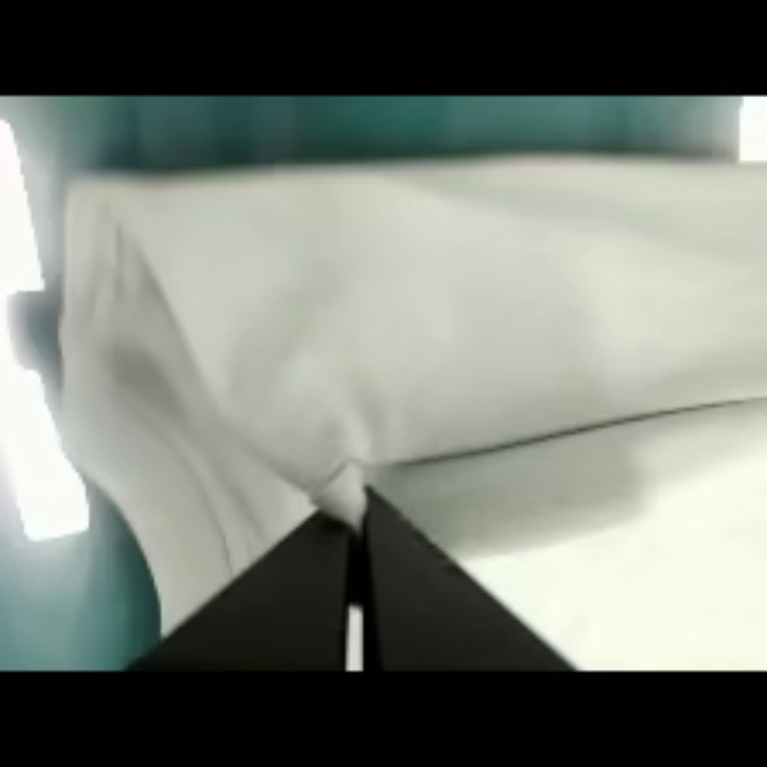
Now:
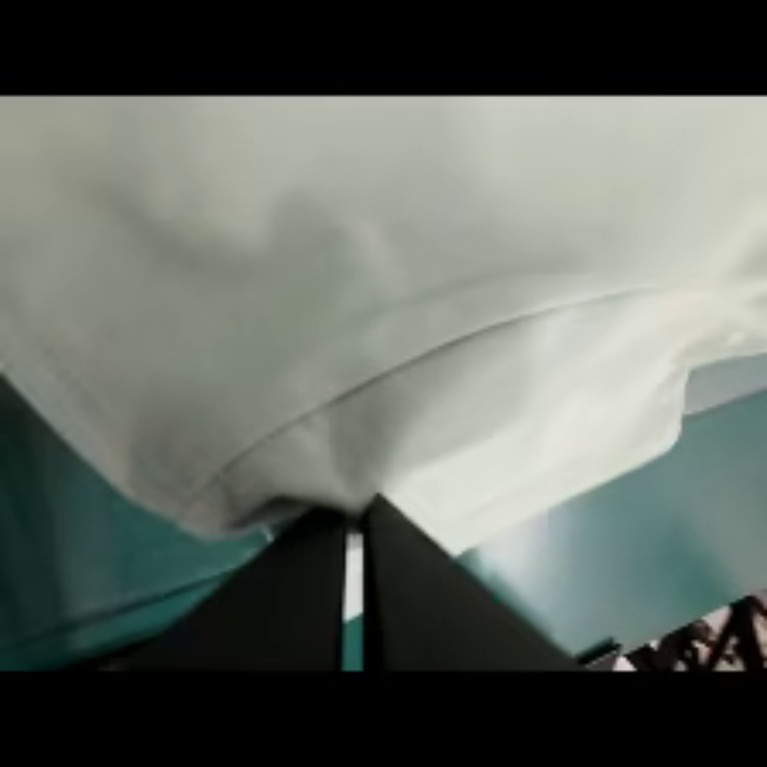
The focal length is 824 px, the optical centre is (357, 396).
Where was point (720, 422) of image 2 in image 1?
out of view
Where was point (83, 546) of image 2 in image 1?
out of view
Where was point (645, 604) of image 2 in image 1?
out of view
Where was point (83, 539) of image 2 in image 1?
out of view
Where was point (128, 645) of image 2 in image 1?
out of view
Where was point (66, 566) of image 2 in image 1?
out of view
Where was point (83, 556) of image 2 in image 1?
out of view
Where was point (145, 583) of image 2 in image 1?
out of view
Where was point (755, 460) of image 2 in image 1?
out of view
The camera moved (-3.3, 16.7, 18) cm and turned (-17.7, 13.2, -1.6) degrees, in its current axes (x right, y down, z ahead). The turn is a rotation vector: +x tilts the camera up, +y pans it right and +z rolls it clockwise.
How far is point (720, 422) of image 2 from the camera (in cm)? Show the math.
In image 1: out of view, so can't triangulate
Depth: about 39.3 cm
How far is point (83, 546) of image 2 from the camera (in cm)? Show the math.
In image 1: out of view, so can't triangulate
Depth: about 25.9 cm
